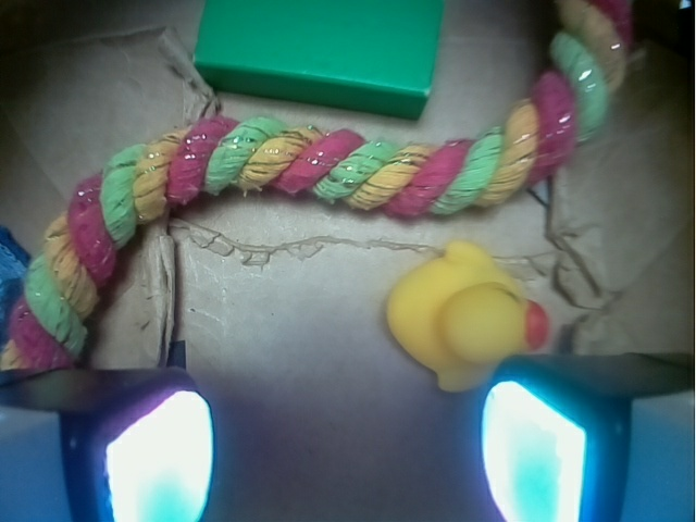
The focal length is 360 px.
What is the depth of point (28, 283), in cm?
8.0
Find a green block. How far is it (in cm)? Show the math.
Location: (320, 44)
Endpoints: (195, 59), (435, 59)
Span in pixels = 435 - 195 = 240 px
Actual span ≈ 6.1 cm
Depth = focal length · actual span / span in pixels = 360 · 6.1 / 240 = 9.2 cm
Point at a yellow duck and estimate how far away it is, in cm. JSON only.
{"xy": [465, 317], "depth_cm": 7.7}
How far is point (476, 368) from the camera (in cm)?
8.3
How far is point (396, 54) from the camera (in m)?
0.088
